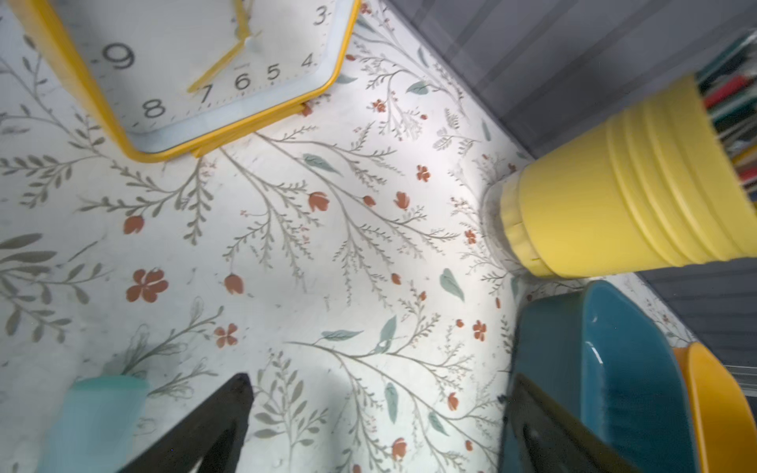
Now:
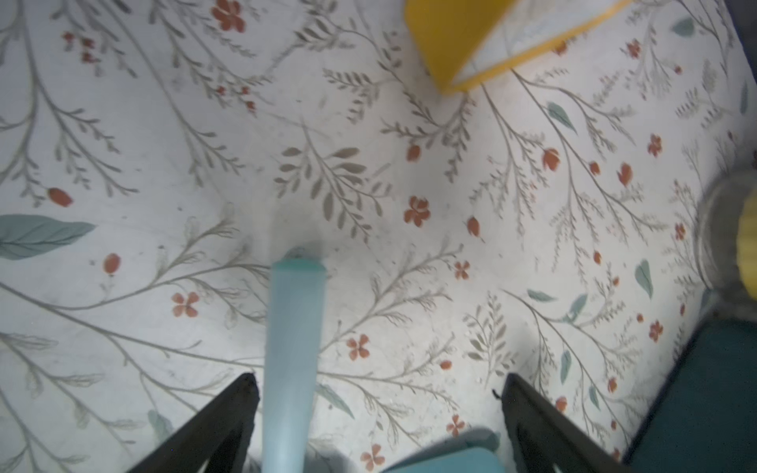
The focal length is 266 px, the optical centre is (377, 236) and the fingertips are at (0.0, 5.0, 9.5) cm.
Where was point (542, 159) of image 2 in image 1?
[308, 202]
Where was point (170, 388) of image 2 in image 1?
out of view
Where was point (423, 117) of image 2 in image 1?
[144, 187]
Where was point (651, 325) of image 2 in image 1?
[473, 327]
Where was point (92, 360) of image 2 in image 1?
out of view
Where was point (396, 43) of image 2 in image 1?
[93, 123]
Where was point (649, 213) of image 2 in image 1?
[436, 228]
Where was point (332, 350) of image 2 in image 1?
out of view
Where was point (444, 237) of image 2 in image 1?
[193, 305]
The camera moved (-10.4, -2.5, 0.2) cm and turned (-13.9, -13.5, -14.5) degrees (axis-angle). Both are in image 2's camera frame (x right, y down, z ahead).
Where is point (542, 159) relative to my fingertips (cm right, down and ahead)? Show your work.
In image 1: (308, 202)
Lens distortion: small
With the camera's turn undone = (308, 202) rotated by (13.9, 13.5, 14.5) degrees = (389, 126)
Parallax in x = 389 - 542 = -153 px
Pixels from centre = 389 - 377 = 12 px
Depth = (focal length * move right - pixels from centre * move ahead) / parallax = (266 * (-10.4) - 12 * 0.2) / (-153) = (-2766.4 - 2.4) / (-153) = -2768.8 / (-153) = 18.1 cm
Right of the camera ~ 11.2 cm
Down from the camera ~ -4.9 cm
Offset = (right, down, depth) - fingertips = (11.2, -4.9, 18.1) - (0.0, 5.0, 9.5) = (11.2, -9.9, 8.6) cm
Between the fingers? no
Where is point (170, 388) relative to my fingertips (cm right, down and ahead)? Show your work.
In image 1: out of view, so can't triangulate
Estimated depth ~ 12.4 cm
Right of the camera ~ -9.7 cm
Down from the camera ~ 6.7 cm
Offset = (right, down, depth) - fingertips = (-9.7, 6.7, 12.4) - (0.0, 5.0, 9.5) = (-9.7, 1.7, 2.9) cm
Between the fingers? no
